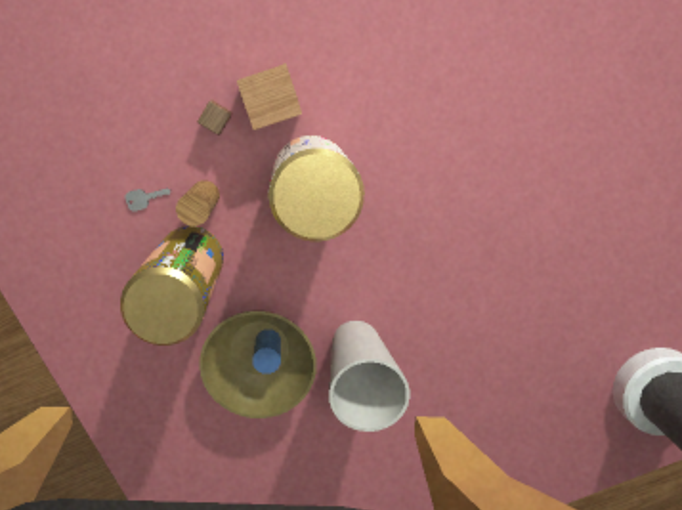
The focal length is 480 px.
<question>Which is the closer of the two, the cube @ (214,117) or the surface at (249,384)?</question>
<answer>the cube @ (214,117)</answer>
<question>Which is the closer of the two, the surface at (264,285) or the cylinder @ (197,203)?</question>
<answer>the cylinder @ (197,203)</answer>
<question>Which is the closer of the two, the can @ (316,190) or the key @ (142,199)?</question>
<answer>the can</answer>
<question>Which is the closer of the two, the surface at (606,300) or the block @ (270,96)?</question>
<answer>the block @ (270,96)</answer>
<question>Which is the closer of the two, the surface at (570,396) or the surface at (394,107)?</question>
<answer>the surface at (394,107)</answer>
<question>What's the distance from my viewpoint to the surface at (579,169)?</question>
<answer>around 500mm</answer>
